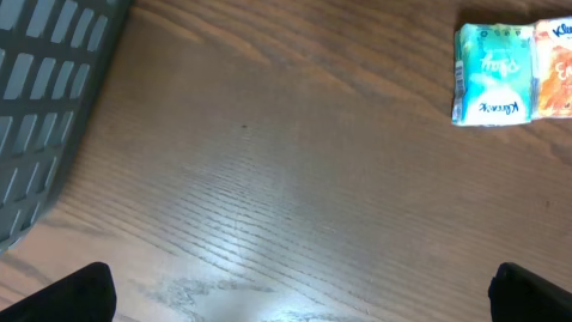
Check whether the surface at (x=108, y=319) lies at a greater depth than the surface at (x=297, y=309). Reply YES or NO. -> NO.
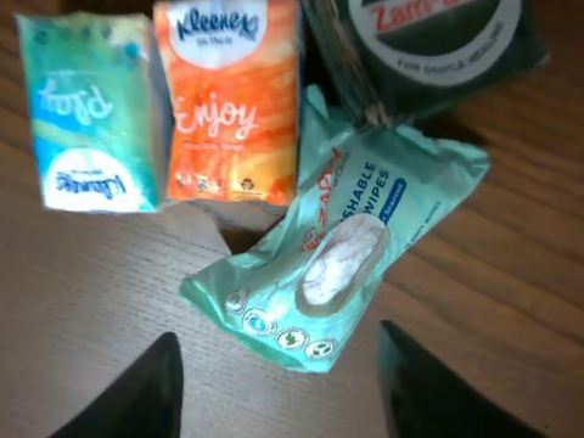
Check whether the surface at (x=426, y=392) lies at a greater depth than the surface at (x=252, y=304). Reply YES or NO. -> NO.
